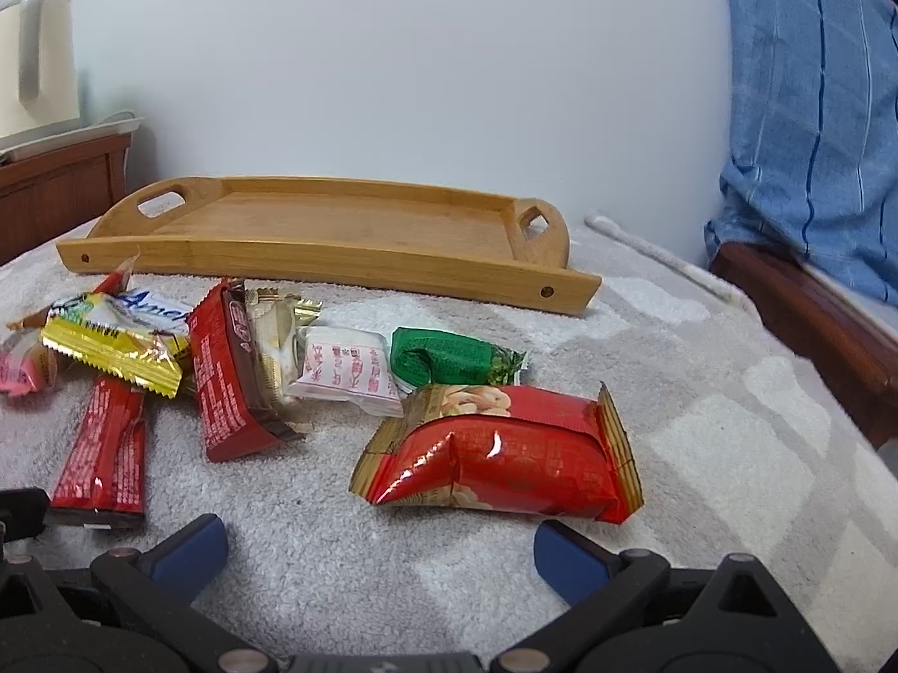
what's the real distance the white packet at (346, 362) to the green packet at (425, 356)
They're about 3.2 centimeters apart.

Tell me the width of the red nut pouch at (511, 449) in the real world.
Maybe 4.1 centimeters.

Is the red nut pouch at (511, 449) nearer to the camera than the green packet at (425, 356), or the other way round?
The red nut pouch.

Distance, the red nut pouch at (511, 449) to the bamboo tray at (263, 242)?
Just about 20.5 centimeters.

